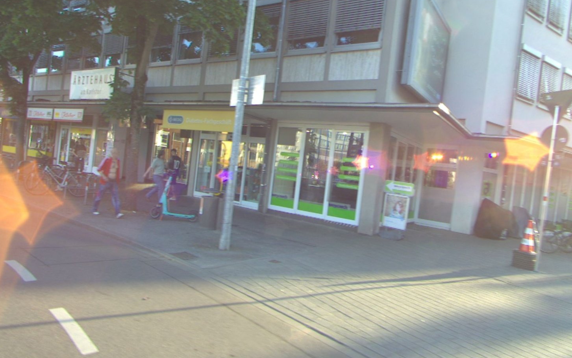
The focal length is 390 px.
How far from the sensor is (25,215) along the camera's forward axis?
28.1 ft

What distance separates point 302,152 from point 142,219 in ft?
17.2

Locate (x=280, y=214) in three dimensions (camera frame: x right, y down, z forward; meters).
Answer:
(-0.17, 1.12, 12.60)

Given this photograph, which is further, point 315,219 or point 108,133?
point 108,133

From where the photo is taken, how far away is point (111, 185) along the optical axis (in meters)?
9.24

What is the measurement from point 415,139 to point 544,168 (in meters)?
6.93

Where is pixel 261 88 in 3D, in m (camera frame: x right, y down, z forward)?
(-0.44, -1.56, 6.96)

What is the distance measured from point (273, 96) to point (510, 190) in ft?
32.0

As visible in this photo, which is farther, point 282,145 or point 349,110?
point 282,145

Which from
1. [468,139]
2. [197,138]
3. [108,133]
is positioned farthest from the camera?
[108,133]

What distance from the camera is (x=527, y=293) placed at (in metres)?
6.84

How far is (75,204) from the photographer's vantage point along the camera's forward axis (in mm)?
10418

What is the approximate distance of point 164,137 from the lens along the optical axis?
58.5 ft

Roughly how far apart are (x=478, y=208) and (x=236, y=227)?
887cm

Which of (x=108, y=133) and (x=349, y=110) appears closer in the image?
(x=349, y=110)

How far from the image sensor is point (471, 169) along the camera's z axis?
13.6 metres

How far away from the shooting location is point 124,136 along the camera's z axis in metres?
18.3

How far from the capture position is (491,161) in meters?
14.8

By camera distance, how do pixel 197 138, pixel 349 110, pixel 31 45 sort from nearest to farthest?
pixel 349 110 → pixel 31 45 → pixel 197 138

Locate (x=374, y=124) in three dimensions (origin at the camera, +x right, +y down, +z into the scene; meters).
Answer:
(2.45, -1.45, 10.87)

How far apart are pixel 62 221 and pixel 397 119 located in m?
8.18

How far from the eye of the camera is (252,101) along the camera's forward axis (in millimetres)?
7217

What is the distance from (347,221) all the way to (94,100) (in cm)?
1144
